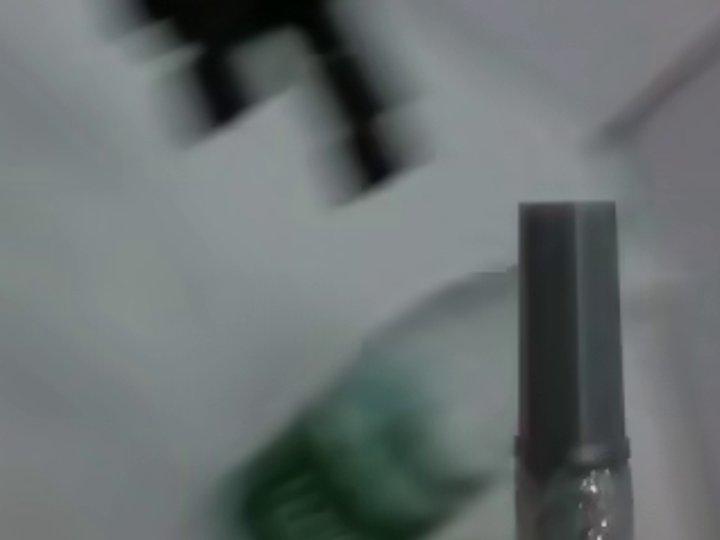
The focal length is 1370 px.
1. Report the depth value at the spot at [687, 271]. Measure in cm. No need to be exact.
Estimated at 77 cm.
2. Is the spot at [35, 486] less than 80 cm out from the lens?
Yes
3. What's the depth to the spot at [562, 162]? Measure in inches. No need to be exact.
Roughly 35 in from the viewpoint.
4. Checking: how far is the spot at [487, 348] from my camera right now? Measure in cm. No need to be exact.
It's 40 cm away.
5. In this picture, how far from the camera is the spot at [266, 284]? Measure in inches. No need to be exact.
It's about 24 in away.
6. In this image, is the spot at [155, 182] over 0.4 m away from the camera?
Yes
